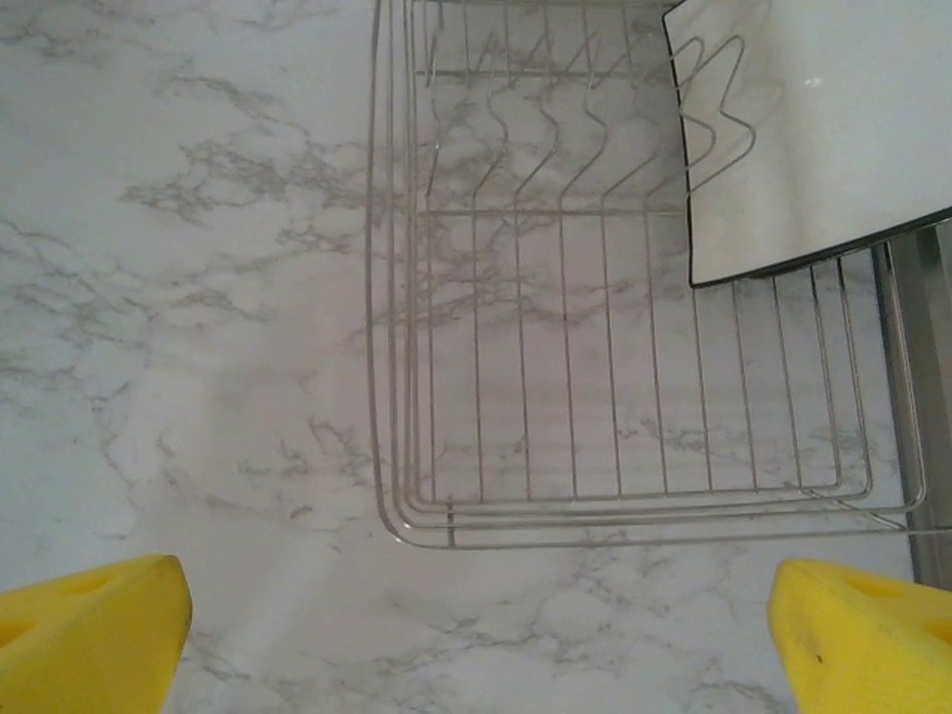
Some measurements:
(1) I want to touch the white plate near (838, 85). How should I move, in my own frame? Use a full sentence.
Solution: For the tool tip to get to the white plate near (838, 85), move it 18.4cm right, 7.7cm up and 26.4cm forward.
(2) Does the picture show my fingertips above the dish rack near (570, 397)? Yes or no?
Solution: No.
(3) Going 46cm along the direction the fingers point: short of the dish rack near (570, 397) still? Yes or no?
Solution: No
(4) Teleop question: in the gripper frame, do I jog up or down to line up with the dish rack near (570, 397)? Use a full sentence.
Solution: In the gripper's own frame, pointing straight at the dish rack near (570, 397) requires the gripper to move down.
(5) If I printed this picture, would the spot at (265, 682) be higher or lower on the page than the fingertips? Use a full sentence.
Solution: In the picture, the spot at (265, 682) appears lower than the fingertips.
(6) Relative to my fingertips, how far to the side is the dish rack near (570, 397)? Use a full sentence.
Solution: To be in line with the dish rack near (570, 397), the fingertips should slide 6.2cm right.
